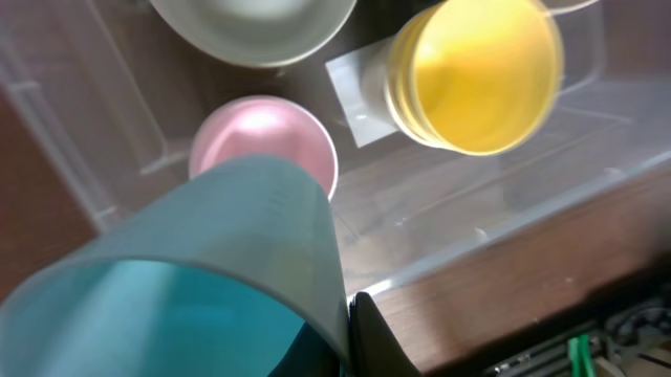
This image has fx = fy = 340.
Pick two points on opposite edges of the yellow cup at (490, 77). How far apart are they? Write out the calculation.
Actual span: about 8.2 cm
Edges: (388, 77), (560, 77)
Apparent span = 560 - 388 = 172 px
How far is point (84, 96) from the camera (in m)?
0.235
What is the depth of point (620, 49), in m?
0.309
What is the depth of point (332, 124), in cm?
27.4
